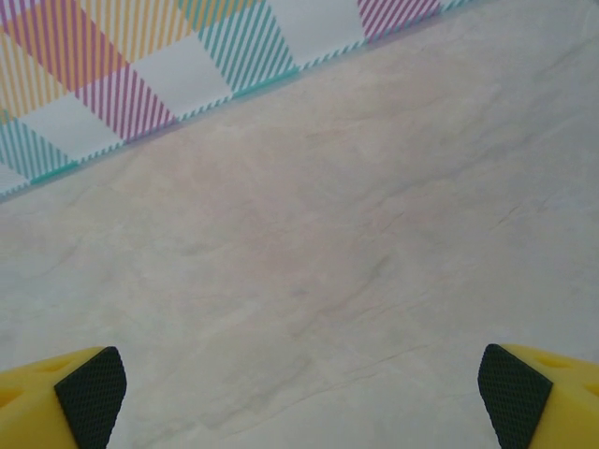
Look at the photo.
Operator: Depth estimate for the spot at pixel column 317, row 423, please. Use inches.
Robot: About 9.6 in from the camera.
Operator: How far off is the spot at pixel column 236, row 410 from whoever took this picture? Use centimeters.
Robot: Depth: 26.6 cm.
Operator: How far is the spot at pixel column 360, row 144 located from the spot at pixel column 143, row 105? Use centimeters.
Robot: Around 29.1 cm, point to point.
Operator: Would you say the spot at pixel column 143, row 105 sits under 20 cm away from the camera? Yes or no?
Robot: No
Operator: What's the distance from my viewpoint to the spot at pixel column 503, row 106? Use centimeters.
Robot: 30.9 cm, roughly.
